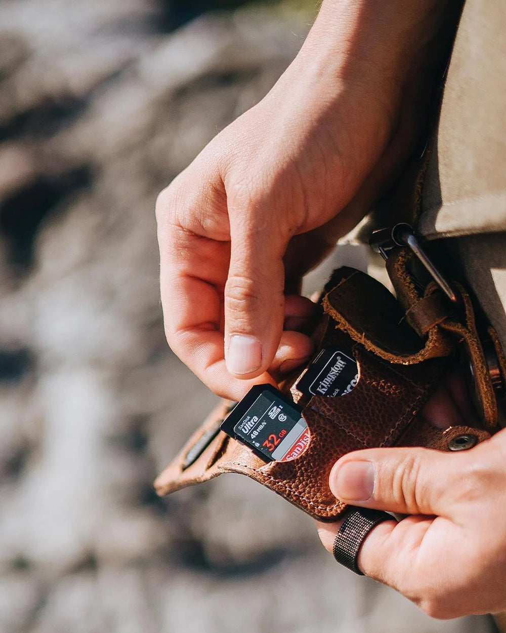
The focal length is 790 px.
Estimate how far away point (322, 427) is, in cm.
27.8
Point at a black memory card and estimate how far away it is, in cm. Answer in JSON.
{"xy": [268, 425], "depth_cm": 27.8}
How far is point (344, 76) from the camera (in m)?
0.28
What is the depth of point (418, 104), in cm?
29.9
